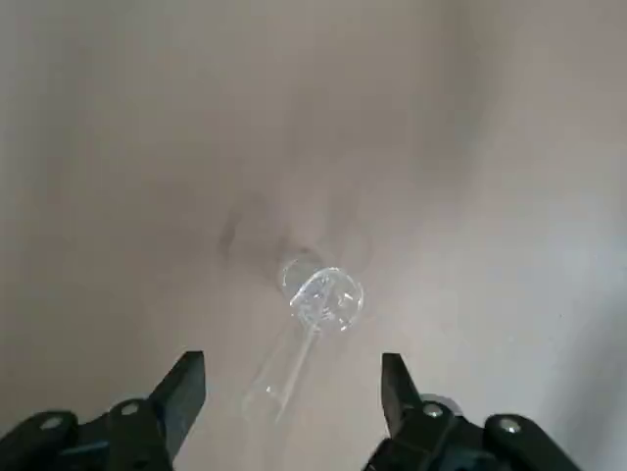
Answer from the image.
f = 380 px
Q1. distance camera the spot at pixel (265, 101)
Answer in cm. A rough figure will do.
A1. 27 cm

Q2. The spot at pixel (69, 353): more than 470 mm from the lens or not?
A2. no

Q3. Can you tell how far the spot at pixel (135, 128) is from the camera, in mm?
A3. 250 mm

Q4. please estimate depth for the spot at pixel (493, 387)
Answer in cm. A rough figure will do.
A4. 41 cm

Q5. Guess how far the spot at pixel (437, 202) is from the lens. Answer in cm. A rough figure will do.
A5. 34 cm

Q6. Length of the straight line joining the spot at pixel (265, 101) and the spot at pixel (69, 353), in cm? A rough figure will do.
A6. 23 cm

